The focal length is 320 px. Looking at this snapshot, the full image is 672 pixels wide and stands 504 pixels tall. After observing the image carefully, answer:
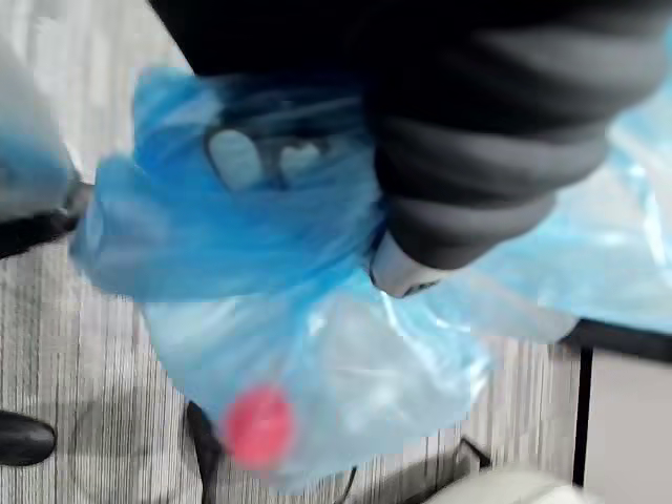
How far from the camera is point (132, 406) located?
532 millimetres

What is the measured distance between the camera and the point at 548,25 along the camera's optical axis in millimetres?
37

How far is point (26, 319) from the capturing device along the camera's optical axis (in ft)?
1.489

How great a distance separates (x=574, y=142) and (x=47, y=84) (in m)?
0.659

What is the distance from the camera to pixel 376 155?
0.069 m

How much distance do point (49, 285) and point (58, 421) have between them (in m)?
0.207

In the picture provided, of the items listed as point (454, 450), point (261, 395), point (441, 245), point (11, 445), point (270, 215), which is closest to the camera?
point (441, 245)

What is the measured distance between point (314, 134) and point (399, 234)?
34mm

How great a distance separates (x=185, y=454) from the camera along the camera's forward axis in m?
0.582

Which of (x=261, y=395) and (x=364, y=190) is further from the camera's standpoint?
(x=261, y=395)

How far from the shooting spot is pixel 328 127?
0.261ft

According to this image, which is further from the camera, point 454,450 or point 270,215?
point 454,450

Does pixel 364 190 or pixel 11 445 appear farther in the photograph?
pixel 11 445

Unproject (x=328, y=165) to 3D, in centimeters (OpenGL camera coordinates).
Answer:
(-0.5, 2.6, -8.6)

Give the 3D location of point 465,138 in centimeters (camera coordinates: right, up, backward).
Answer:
(1.9, 2.0, -5.0)

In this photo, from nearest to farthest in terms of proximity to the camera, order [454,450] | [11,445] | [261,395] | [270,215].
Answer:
[270,215] → [261,395] → [11,445] → [454,450]

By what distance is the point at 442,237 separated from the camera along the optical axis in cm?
6.7

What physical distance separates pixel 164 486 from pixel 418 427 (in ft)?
2.069

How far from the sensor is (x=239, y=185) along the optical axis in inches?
3.63

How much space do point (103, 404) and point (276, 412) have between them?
0.540 metres

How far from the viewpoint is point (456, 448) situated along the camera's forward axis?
1038 mm

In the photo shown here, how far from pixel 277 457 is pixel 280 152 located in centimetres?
13.2

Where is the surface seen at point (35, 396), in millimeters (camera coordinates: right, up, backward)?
(-455, -197, -461)
